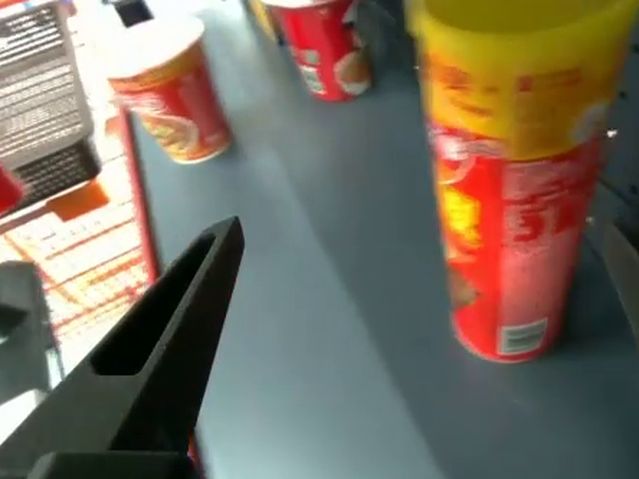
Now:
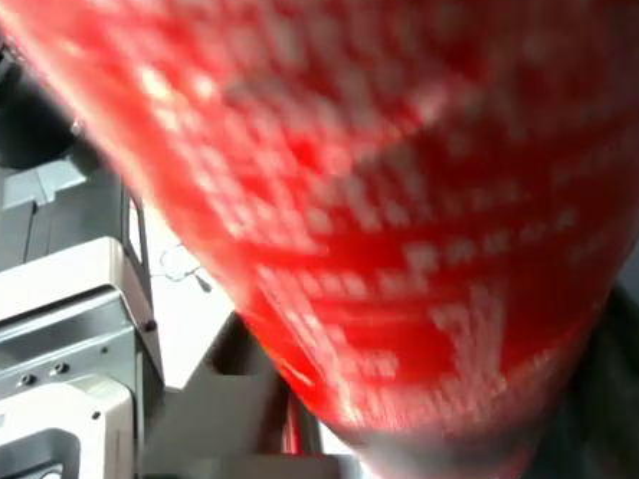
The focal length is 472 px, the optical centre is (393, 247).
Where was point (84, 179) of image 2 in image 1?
[2, 340]
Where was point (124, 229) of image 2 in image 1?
[46, 377]
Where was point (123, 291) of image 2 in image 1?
hidden
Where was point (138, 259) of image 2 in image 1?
hidden
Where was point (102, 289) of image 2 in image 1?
hidden
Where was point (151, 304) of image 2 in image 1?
hidden
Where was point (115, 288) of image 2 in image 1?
hidden
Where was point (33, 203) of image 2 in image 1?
out of view
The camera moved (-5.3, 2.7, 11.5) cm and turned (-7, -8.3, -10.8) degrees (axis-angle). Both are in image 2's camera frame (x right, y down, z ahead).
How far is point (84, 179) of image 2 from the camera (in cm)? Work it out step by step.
Match in image 1: (2, 340)
Lens distortion: small
With the camera's turn undone = (2, 340) rotated by (7, 8.3, 10.8) degrees = (104, 215)
Disparity in y = 215 - 179 = 36 px
Pixels from centre = 215 - 247 = -32 px
Depth = (focal length * move down - pixels from centre * move ahead) / disparity = (472 * 2.7 - (-32) * 11.5) / 36 = (1274.4 - (-368)) / 36 = 1642.4 / 36 = 45.6 cm
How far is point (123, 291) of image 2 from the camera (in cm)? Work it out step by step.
Match in image 1: hidden, so can't triangulate
Depth by eye ≈ 38.0 cm
